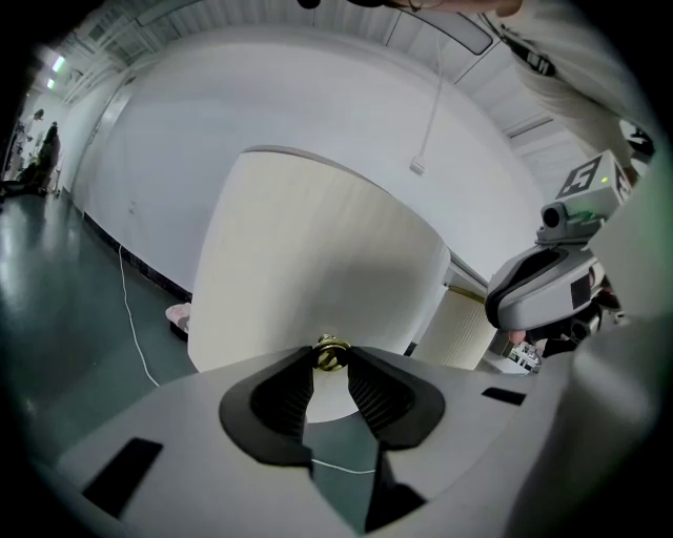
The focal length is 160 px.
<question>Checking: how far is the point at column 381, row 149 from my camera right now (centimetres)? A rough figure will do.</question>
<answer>77 centimetres</answer>
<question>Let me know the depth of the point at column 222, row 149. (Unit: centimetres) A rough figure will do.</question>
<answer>67 centimetres</answer>
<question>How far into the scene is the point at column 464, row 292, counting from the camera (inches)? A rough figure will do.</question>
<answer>21 inches</answer>
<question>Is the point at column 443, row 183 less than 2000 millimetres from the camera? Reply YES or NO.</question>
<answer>YES</answer>
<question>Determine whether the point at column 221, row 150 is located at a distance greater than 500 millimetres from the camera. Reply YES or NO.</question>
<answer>YES</answer>
